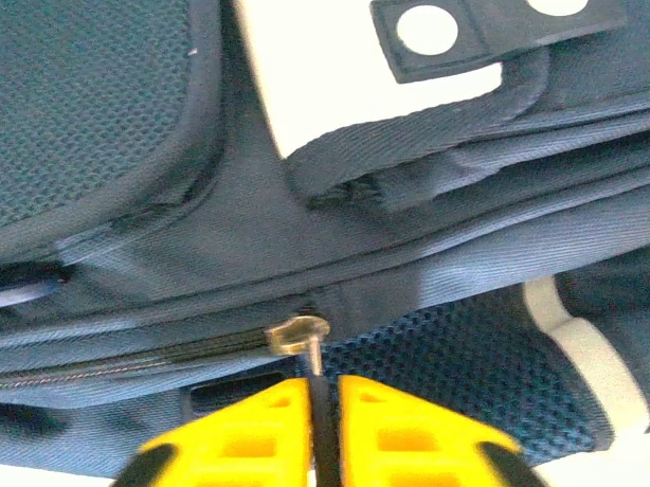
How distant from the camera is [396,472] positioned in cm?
5.9

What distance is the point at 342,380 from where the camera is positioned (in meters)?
0.089

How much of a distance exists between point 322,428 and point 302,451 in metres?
0.018

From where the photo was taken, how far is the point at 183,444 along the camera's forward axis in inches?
2.55

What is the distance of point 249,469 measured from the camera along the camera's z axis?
0.059 metres

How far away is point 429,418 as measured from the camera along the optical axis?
7.1cm

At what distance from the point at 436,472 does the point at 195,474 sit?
1.35 inches

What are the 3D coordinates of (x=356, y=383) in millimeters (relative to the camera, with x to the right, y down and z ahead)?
(7, 29, 87)

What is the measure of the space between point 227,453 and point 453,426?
0.124ft

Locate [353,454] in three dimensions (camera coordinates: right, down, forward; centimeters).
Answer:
(0.4, 3.1, 6.1)

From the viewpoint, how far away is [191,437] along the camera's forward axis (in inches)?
2.62

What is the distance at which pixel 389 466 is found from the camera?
0.193 ft

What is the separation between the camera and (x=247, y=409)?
76 millimetres

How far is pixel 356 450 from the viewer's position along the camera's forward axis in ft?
0.204

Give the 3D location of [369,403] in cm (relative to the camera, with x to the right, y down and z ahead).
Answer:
(0.9, 3.0, 7.8)
